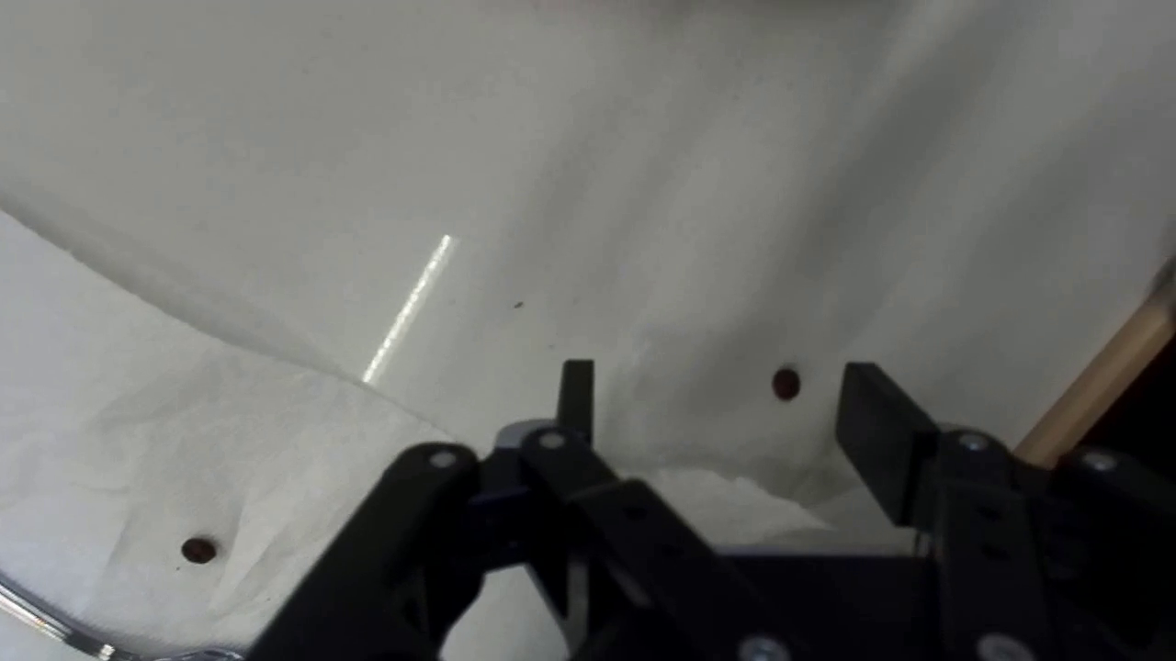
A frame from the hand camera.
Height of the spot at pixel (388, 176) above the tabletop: 0.000 m.
